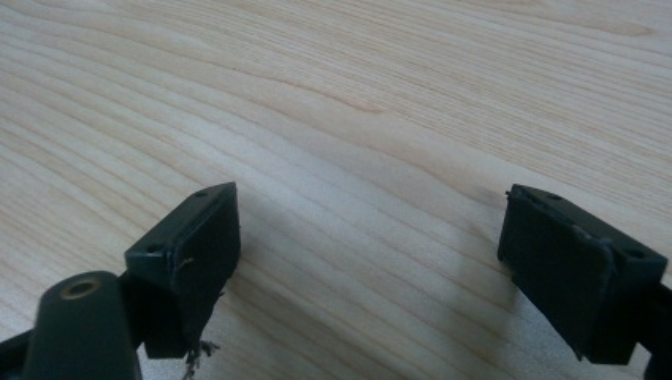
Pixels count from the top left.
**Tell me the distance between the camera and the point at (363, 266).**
0.103 m.

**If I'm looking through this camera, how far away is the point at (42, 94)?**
0.132 m.

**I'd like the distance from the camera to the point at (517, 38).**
0.146 m.

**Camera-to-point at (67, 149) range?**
0.121 m.

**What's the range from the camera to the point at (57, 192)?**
0.113 m.

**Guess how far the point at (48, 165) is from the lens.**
0.118 m.

